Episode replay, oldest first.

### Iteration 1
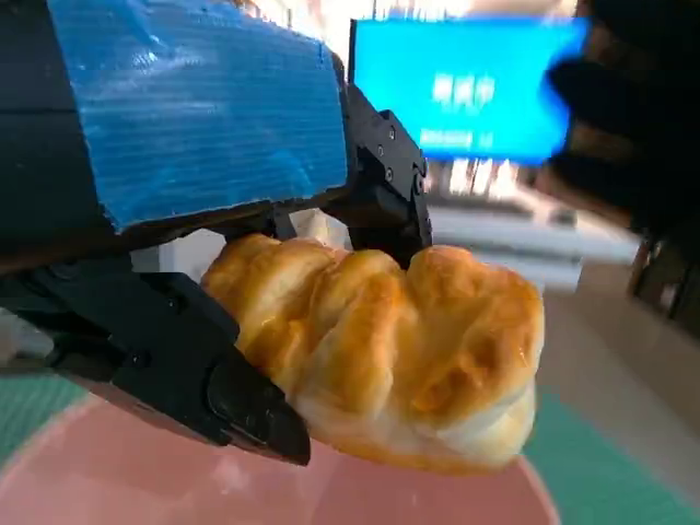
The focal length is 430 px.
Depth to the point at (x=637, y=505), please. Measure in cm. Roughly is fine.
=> Approx. 29 cm
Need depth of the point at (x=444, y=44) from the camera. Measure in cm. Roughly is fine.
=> Approx. 104 cm
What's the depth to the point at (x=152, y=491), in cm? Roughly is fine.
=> Approx. 20 cm
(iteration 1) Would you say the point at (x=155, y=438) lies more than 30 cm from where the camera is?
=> No
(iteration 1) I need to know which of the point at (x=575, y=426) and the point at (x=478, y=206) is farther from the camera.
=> The point at (x=478, y=206)

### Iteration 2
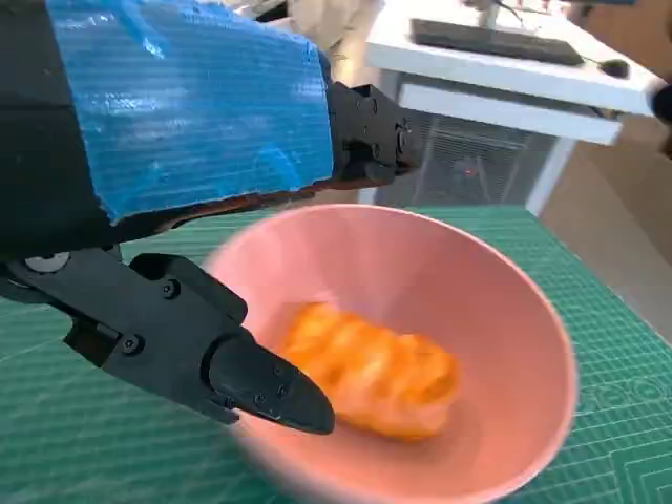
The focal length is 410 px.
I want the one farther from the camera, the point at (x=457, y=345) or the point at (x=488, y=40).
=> The point at (x=488, y=40)
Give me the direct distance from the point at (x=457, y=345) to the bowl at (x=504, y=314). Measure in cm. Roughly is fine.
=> Approx. 4 cm

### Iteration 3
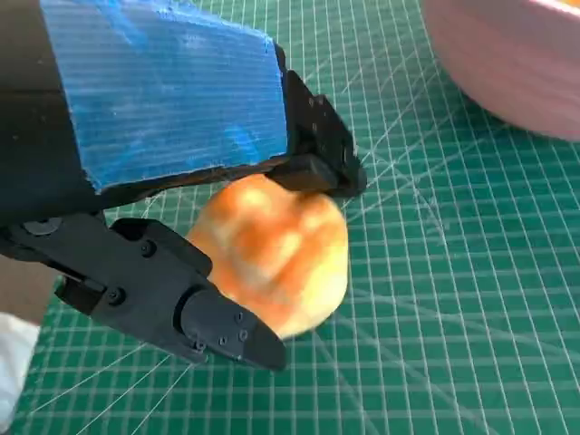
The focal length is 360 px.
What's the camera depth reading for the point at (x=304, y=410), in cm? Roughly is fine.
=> Approx. 15 cm
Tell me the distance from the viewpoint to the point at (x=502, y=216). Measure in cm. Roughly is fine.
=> Approx. 18 cm
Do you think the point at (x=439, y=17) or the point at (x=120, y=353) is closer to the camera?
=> The point at (x=439, y=17)
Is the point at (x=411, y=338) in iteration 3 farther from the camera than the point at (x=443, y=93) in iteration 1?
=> No
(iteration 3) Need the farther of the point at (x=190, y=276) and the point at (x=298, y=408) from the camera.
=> The point at (x=298, y=408)
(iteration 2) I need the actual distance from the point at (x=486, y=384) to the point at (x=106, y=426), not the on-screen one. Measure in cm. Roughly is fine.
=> Approx. 24 cm
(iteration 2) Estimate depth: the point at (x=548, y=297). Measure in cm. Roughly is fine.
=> Approx. 40 cm
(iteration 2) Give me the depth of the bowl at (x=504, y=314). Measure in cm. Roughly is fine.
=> Approx. 27 cm
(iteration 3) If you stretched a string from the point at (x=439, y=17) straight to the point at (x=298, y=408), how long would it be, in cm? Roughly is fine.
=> Approx. 18 cm
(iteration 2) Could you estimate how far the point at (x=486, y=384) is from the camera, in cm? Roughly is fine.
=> Approx. 26 cm
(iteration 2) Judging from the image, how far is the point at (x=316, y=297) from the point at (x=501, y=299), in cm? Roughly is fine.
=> Approx. 12 cm
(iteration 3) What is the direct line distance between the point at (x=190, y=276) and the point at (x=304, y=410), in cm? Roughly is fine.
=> Approx. 10 cm
